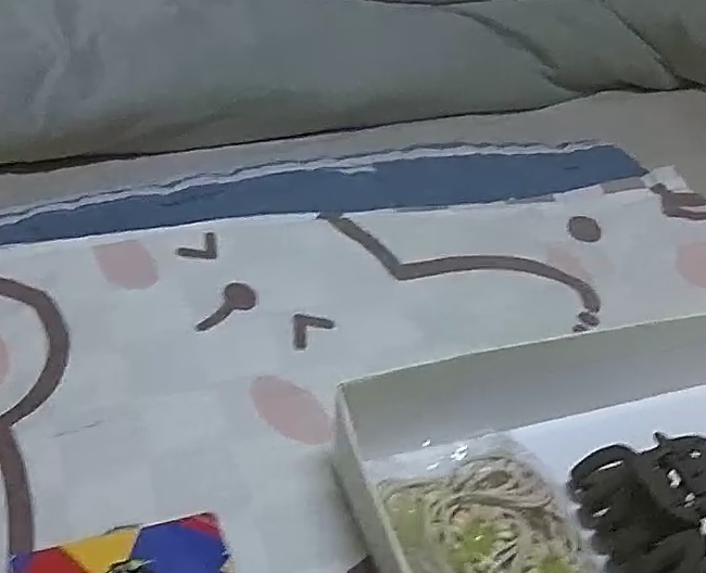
Query: Please tell me the depth of pixel (90, 455) as seen from the camera. I need it in inches.
Result: 14.1
Query: From where the camera sits, does pixel (34, 535) lie nearer than pixel (507, 16)?
Result: Yes.
Query: camera to pixel (513, 461) distance pls
I need it in inches.
Result: 13.5
Query: From this vantage point, how far off is pixel (423, 195)? I need it in inches.
Result: 22.1
Query: Is pixel (382, 509) more distant from the camera than 20 inches?
Result: No.
Query: How far away from the viewer does pixel (98, 342) sit? I need it in inches.
Result: 16.1
